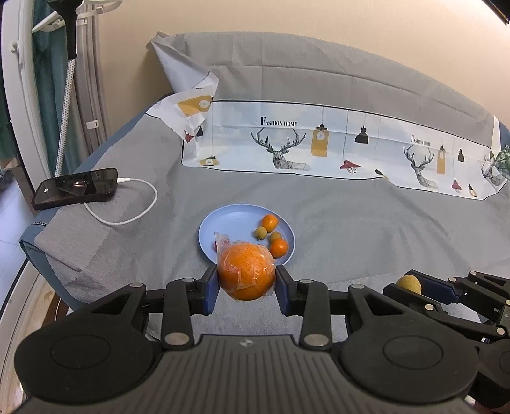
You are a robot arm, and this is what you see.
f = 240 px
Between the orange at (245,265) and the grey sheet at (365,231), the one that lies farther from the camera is the grey sheet.
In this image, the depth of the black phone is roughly 318 mm.
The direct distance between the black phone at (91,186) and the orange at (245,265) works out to 323 mm.
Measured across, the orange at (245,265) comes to 32 mm.
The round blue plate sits 532 mm from the camera.
